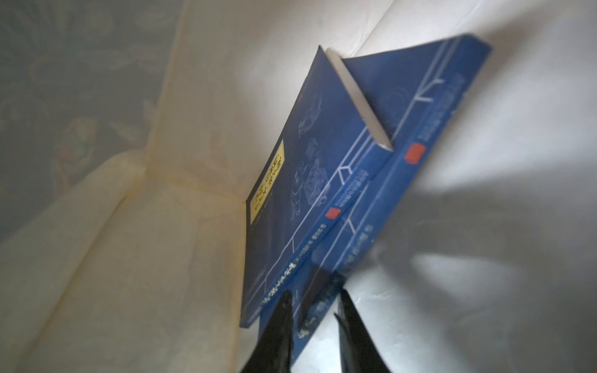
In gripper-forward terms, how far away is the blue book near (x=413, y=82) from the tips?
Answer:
about 2.4 centimetres
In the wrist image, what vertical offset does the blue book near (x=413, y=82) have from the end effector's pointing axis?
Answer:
8.4 centimetres up
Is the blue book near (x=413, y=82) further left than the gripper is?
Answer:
no
